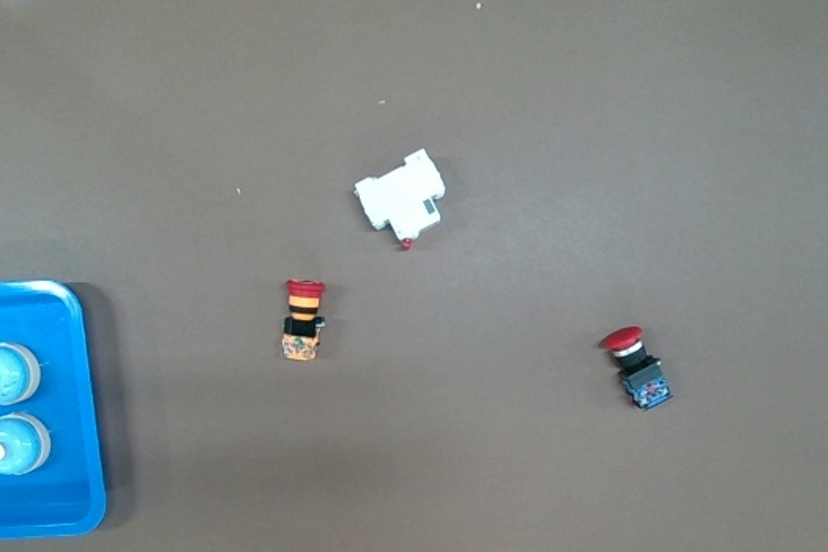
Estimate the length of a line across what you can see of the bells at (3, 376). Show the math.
Physical size ≈ 6.2 cm
Endpoints: (3, 343), (3, 404)
Apparent size = 404 - 343 = 61 px
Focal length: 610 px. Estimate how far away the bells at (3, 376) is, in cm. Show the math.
Depth = focal length · physical size / apparent size = 610 · 6.2 / 61 = 62.0 cm
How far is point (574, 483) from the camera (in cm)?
63.5
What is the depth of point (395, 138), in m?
0.598
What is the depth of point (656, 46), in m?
0.580
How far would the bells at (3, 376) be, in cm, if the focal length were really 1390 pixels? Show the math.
Depth = focal length · physical size / apparent size = 1390 · 6.2 / 61 = 141.3 cm
